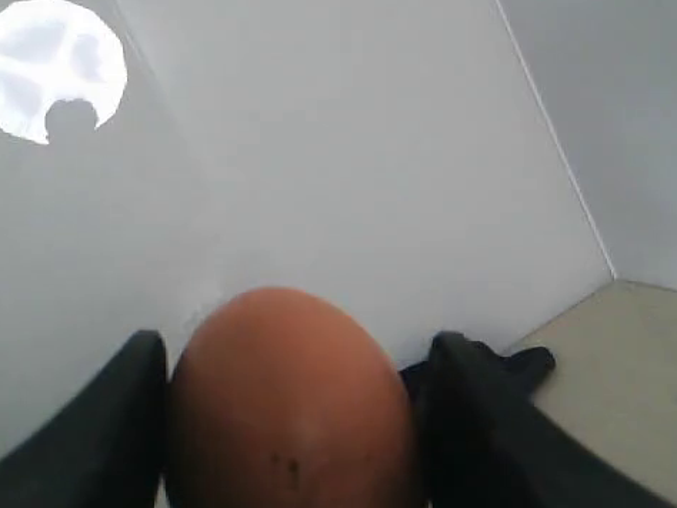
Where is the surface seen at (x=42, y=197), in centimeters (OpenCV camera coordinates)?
(-28.7, -5.4, 67.0)

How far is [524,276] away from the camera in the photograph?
90.6 cm

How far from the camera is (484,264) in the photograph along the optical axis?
0.881 m

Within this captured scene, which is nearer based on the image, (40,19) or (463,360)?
(463,360)

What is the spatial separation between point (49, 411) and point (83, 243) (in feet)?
0.579

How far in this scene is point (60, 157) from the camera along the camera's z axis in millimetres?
668

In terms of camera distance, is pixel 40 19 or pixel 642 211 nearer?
pixel 40 19

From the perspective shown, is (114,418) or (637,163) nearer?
(114,418)

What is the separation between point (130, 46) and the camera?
2.183ft

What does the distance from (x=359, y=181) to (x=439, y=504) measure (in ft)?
2.261

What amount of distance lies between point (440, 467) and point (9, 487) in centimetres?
6.2

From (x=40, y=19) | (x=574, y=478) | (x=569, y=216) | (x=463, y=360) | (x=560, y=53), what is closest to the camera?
(x=574, y=478)

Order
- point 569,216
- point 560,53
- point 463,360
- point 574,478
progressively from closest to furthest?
point 574,478
point 463,360
point 560,53
point 569,216

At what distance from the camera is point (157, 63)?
678 mm

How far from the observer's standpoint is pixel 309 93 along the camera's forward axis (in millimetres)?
744

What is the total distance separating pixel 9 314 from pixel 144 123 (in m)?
0.229

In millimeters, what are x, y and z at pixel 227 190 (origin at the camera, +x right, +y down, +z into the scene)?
(-117, -67, 736)

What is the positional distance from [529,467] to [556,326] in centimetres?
86.8

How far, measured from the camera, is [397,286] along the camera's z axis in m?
0.842

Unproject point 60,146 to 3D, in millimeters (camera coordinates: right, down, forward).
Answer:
(-269, -104, 665)

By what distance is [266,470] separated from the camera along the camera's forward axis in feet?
0.313

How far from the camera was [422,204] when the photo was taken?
83.0cm

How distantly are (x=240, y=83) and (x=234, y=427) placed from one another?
2.138 ft
